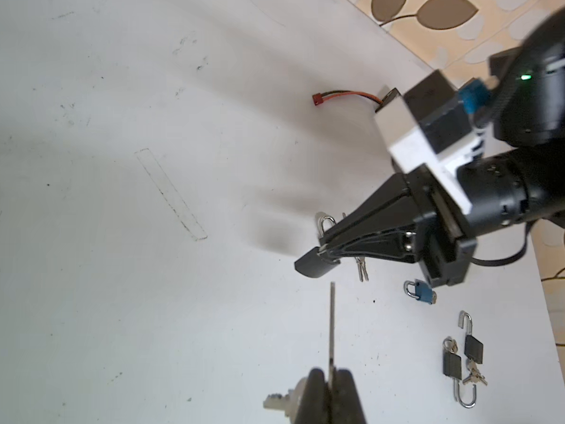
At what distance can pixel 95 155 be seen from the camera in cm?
28.3

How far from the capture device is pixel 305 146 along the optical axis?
39.7 cm

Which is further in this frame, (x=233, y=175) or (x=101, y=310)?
(x=233, y=175)

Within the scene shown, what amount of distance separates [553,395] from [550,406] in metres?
0.03

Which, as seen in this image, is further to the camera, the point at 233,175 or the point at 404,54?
the point at 404,54

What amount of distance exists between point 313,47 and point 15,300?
16.57 inches

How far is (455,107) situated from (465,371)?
0.42 m

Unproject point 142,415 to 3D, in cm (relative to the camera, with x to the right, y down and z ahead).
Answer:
(-9.7, 13.6, 24.7)

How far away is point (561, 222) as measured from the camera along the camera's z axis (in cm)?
22.6

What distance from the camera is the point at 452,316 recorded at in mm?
449

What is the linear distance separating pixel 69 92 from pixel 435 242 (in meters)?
0.31

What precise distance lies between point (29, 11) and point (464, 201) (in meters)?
0.37

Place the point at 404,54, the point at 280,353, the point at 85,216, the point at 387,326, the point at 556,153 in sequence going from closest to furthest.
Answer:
the point at 556,153 → the point at 85,216 → the point at 280,353 → the point at 387,326 → the point at 404,54

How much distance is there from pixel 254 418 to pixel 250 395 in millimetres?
17

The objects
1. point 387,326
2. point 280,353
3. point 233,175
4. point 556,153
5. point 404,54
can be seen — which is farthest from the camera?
point 404,54

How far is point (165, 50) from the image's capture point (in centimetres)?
34.1

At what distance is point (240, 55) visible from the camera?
0.39 metres

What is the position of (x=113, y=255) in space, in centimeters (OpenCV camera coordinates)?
(-12.7, 3.1, 26.8)

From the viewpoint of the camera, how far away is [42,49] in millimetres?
288

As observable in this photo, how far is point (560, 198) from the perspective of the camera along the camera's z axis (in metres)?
0.20

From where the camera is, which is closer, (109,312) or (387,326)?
(109,312)

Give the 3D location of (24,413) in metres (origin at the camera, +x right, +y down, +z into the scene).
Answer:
(-0.154, 0.115, 0.223)

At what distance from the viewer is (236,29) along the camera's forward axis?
1.300 ft
